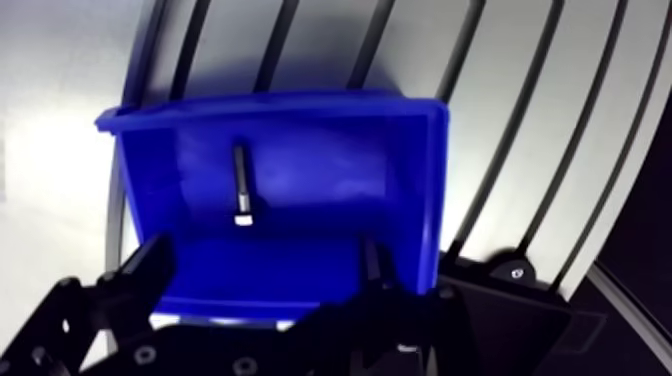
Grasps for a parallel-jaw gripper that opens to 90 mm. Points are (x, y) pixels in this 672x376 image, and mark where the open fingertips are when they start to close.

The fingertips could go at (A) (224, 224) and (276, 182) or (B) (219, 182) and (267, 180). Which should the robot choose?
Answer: B

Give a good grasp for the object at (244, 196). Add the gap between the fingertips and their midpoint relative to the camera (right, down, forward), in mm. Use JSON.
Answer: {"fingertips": [[220, 182], [266, 177]], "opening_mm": 29, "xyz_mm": [-53, -11, 225]}

